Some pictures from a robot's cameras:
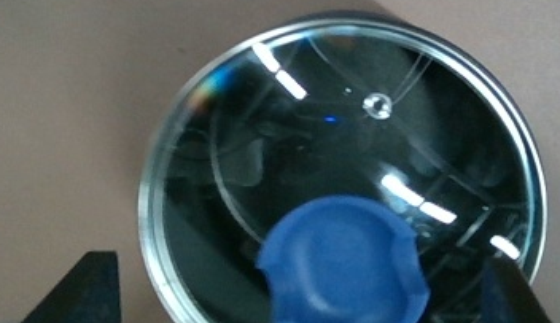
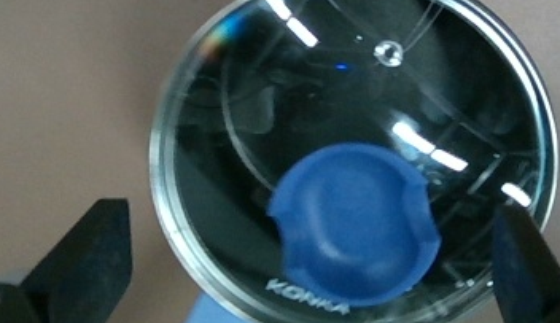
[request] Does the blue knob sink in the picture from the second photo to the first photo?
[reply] Yes.
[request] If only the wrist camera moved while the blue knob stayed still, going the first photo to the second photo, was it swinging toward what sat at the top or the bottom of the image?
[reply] The bottom.
